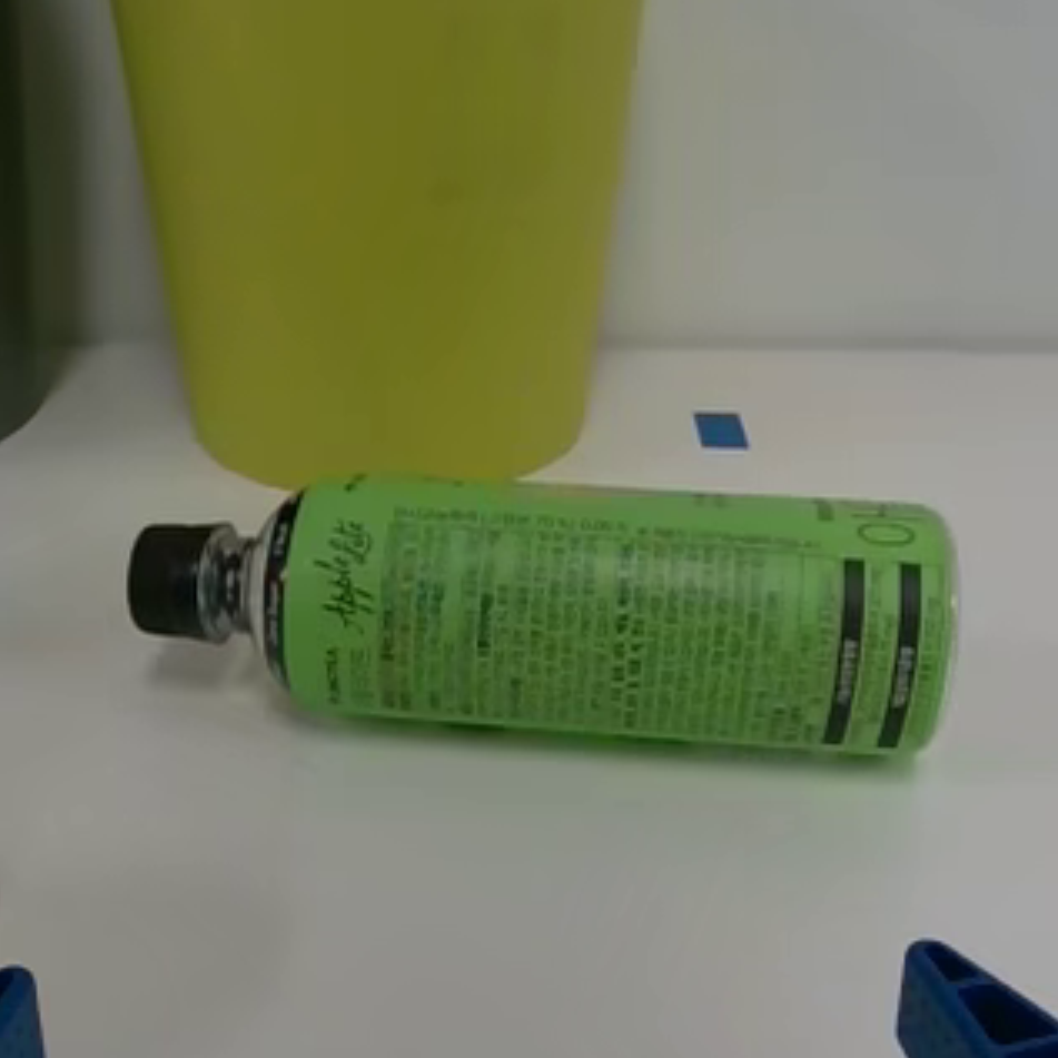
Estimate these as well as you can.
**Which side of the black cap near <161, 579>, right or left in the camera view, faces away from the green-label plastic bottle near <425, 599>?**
left

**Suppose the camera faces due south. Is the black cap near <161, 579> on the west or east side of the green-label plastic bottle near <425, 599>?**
east

